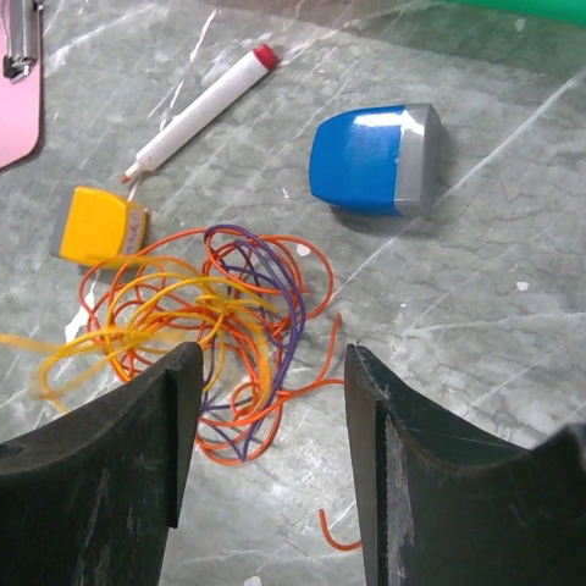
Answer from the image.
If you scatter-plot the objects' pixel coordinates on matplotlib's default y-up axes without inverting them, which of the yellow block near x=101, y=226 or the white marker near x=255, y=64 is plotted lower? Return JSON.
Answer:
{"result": "the white marker"}
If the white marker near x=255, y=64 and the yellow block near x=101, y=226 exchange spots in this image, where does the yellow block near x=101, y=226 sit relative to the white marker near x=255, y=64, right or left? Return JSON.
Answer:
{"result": "right"}
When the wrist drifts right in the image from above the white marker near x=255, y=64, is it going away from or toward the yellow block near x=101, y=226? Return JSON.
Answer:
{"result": "away from"}
